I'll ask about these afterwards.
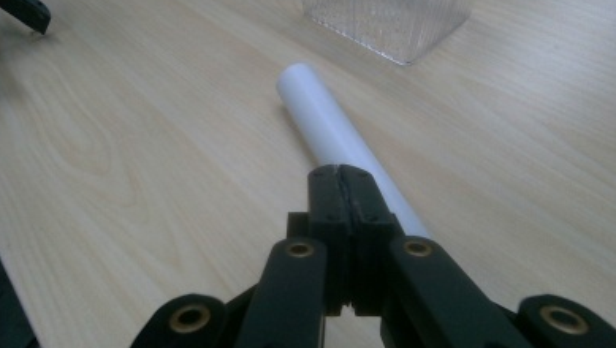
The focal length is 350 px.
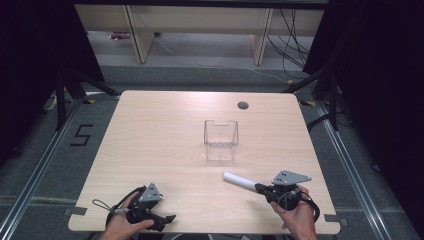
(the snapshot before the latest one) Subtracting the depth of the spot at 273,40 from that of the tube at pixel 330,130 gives -3.0 inches.
